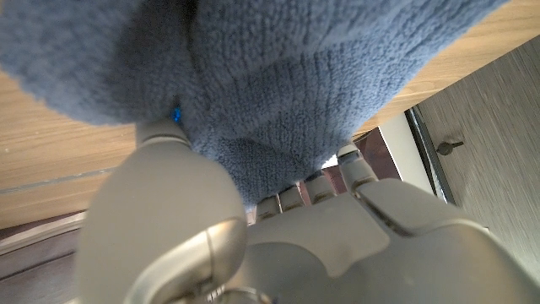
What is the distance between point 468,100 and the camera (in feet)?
4.134

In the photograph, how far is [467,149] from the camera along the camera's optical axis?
132.9cm

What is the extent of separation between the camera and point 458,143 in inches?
54.18

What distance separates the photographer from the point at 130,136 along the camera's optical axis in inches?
7.40

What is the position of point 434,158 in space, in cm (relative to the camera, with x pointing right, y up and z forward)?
(140.7, -0.4, 157.0)

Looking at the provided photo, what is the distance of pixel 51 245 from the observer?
0.441 m

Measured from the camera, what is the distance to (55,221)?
45.2 centimetres

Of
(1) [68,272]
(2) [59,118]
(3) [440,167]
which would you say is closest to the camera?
(2) [59,118]

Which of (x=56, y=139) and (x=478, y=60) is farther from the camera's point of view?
(x=478, y=60)

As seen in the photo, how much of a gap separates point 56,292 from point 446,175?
221.8cm

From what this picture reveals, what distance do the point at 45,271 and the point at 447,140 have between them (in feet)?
7.168

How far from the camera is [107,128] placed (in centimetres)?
16.5

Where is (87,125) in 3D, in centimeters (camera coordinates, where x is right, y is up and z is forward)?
(-14.6, 2.4, 15.3)

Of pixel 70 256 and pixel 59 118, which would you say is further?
pixel 70 256

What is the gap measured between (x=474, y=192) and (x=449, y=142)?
1.179ft

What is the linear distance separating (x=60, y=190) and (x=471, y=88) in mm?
1964

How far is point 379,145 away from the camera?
0.657 m

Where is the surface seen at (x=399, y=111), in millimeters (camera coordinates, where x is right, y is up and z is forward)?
(269, 85, 380)

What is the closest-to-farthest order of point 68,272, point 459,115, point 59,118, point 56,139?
1. point 59,118
2. point 56,139
3. point 68,272
4. point 459,115

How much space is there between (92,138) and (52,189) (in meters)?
0.192

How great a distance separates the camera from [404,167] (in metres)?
1.645

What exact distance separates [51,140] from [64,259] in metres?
0.466

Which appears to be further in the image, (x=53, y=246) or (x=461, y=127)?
(x=461, y=127)
